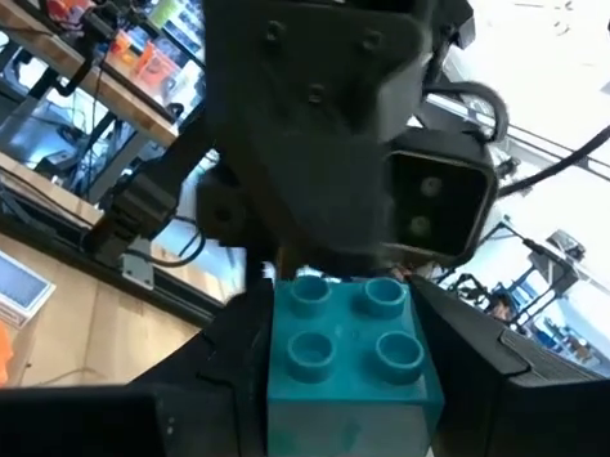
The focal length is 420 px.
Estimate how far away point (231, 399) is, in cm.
6.2
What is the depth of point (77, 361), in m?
0.445
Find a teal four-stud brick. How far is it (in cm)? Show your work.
Position in the image: (346, 348)
Edges: (269, 366), (435, 370)
Apparent size = √((435 − 269)² + (370 − 366)²) = 166 px
True size ≈ 3.2 cm
Depth = focal length × true size / apparent size = 420 × 3.2 / 166 = 8.1 cm
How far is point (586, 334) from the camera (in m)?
4.592
